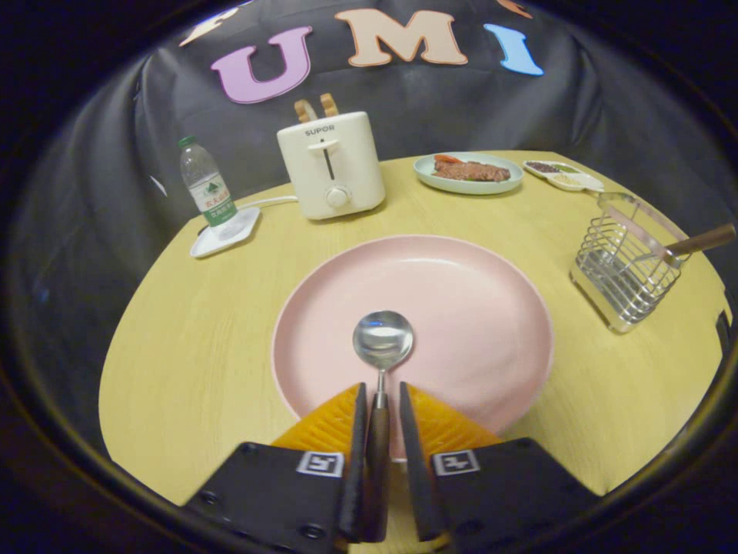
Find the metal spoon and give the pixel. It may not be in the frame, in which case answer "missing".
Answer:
<383, 338>
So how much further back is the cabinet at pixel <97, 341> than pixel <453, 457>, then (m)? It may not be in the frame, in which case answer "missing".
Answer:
missing
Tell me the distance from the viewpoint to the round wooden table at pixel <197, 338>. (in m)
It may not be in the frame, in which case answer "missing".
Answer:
0.24 m.
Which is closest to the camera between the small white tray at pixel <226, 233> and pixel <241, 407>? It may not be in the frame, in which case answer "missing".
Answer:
Pixel <241, 407>.
